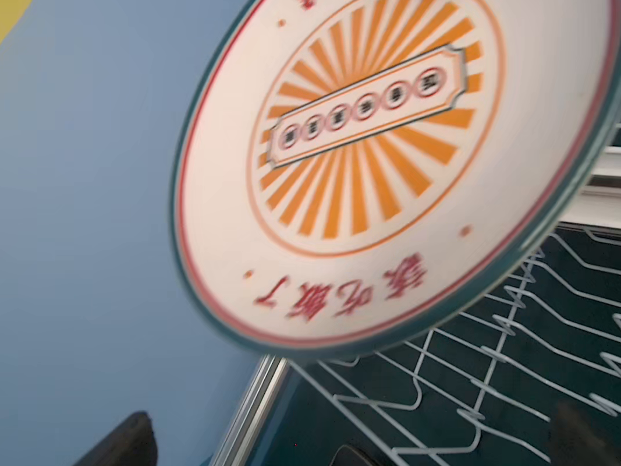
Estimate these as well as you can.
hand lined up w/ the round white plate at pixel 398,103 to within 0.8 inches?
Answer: No.
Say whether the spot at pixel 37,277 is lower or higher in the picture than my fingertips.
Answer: Higher.
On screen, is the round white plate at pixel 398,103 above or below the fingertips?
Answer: Above.
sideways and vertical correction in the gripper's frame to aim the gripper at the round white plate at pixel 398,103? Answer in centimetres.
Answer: 2.1 to the right; 4.4 up
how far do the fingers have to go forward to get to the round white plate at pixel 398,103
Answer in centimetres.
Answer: 9.3
